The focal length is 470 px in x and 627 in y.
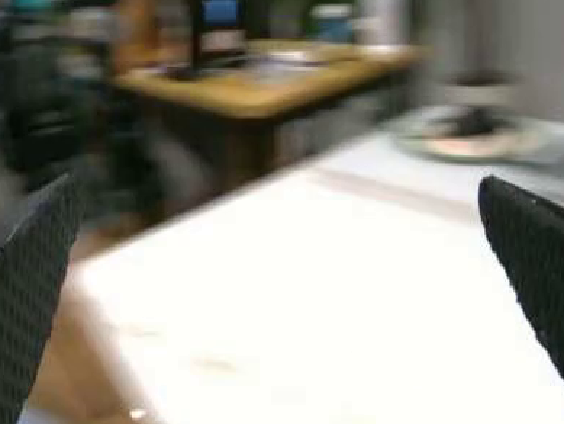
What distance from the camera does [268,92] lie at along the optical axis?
1372 millimetres

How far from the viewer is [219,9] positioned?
1.66 m

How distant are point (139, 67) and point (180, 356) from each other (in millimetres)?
1732

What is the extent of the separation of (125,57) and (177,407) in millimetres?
1822

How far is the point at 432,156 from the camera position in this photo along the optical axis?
30.03 inches

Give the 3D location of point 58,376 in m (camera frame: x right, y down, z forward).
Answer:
(-0.813, 0.449, 1.629)

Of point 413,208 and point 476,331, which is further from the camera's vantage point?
point 413,208

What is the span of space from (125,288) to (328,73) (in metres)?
1.09

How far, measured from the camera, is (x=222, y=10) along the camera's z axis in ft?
5.48

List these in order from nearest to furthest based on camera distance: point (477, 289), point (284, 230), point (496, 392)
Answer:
point (496, 392)
point (477, 289)
point (284, 230)

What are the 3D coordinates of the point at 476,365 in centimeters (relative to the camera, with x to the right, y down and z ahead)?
(15.7, 9.3, 40.3)

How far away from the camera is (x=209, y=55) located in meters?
1.69

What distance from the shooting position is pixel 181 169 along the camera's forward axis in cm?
198.2

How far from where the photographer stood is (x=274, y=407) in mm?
381

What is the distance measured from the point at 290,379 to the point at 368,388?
0.06 metres

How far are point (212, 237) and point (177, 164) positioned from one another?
1.41 m

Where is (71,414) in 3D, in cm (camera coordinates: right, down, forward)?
(-68.7, 49.5, 147.1)

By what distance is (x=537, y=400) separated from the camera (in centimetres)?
36.8

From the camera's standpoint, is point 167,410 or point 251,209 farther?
point 251,209

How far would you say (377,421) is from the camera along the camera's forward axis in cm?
36.3

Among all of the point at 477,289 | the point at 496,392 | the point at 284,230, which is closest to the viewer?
the point at 496,392

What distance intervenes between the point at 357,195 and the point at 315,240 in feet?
0.40

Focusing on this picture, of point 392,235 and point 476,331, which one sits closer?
point 476,331
